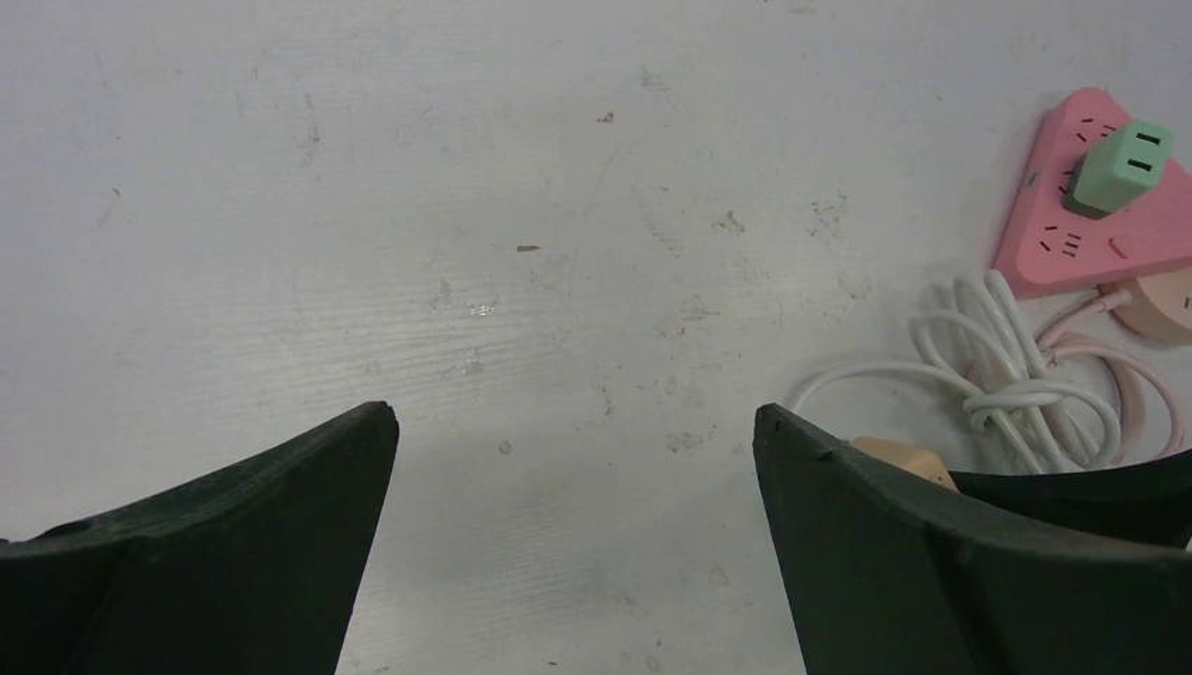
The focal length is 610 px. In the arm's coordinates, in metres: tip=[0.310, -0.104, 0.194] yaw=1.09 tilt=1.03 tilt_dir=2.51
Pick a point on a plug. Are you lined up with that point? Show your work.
Plug: at (1119, 169)
Going straight down, the gripper lands at: (500, 416)
Offset right in the image ≈ 0.333 m
Offset up in the image ≈ 0.141 m
Image right, in the arm's axes = (cos(yaw), sin(yaw)) = (cos(1.09), sin(1.09)) = (0.462, 0.887)
Image up, in the arm's axes = (-sin(yaw), cos(yaw)) = (-0.887, 0.462)
Move = offset right × image right + offset up × image up = 0.333 × (0.462, 0.887) + 0.141 × (-0.887, 0.462) = (0.029, 0.361) m
Goal = tip + move = (0.310, -0.104) + (0.029, 0.361) = (0.339, 0.257) m
Length of the move = √(0.029² + 0.361²) = 0.362 m
Lined up (within 0.02 m)? 0.362 ≥ 0.02, so no
